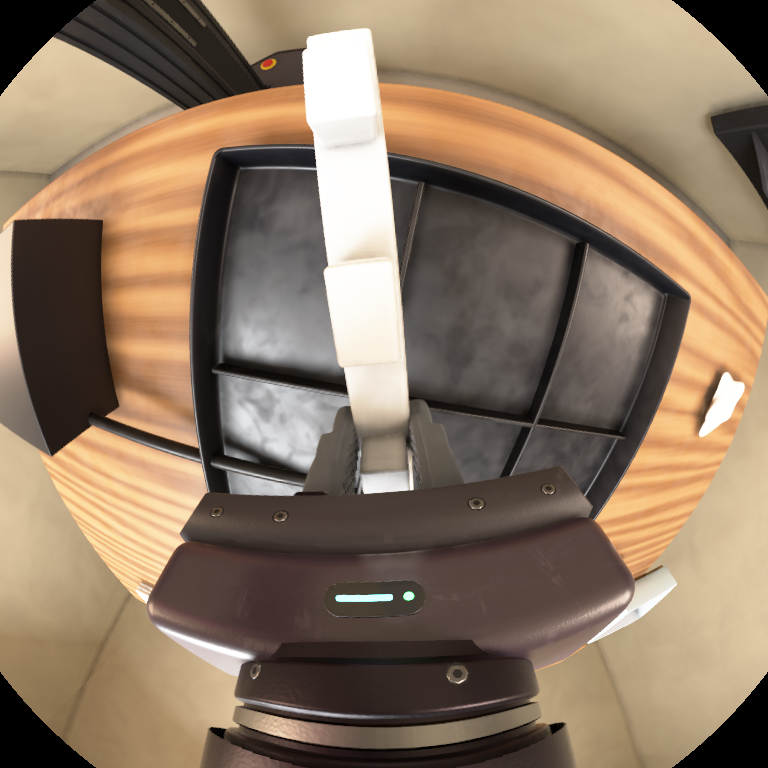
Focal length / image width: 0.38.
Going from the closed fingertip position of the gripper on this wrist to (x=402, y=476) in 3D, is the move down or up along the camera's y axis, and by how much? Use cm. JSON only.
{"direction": "down", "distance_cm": 2.1}

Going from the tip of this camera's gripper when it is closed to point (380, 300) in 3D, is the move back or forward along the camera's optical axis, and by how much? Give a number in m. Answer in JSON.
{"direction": "back", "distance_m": 0.075}

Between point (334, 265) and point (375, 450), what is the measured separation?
85mm

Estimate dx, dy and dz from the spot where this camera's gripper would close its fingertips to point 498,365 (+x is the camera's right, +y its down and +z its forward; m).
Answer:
(0.104, -0.036, 0.085)

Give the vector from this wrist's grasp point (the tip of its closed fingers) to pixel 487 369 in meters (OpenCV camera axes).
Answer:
(0.094, -0.033, 0.087)

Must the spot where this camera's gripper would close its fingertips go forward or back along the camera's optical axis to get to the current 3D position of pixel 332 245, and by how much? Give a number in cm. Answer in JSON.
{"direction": "back", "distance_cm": 5.9}

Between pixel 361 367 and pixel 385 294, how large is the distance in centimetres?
4.7

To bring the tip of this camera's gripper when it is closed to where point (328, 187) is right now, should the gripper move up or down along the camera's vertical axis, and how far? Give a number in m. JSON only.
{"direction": "up", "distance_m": 0.095}

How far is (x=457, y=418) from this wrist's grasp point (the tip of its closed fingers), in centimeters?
12.6

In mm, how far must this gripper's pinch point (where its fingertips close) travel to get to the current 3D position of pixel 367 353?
73

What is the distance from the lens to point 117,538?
39.5cm

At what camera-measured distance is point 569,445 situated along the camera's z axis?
28.3 cm

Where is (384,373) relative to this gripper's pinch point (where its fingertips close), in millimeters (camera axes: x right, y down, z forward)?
(1, -24, -33)

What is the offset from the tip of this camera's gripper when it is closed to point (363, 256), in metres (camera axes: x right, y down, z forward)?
(-0.008, -0.070, -0.057)

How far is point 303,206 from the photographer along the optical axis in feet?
0.647

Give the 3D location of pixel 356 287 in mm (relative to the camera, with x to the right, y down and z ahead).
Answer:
(-9, -30, 86)

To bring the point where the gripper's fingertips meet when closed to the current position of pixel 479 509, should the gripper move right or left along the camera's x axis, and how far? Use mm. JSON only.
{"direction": "right", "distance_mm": 24}

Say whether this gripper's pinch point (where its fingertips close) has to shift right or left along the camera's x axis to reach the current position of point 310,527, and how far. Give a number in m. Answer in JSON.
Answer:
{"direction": "left", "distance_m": 0.017}

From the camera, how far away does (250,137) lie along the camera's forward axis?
0.173 meters
